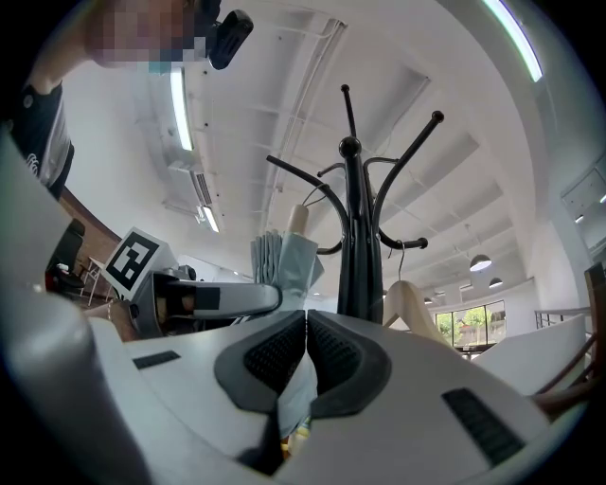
which one closer to camera, the spot at pixel (186, 297) or the spot at pixel (375, 264)?

Of the spot at pixel (186, 297) and the spot at pixel (375, 264), the lower depth value goes to the spot at pixel (186, 297).

depth from camera for the spot at pixel (436, 257)
I need it in m.

From the viewpoint of this photo, the spot at pixel (436, 257) is 3.5 m away.

Checking: how far is the spot at pixel (252, 175) from the spot at pixel (375, 264)? I need it in m.

Between the spot at pixel (252, 175) and the spot at pixel (375, 264), the distance is 2.9 m.

What is the depth value of the spot at pixel (377, 188)? I need it in m.

The spot at pixel (377, 188) appears at a camera distance of 2.5 m.

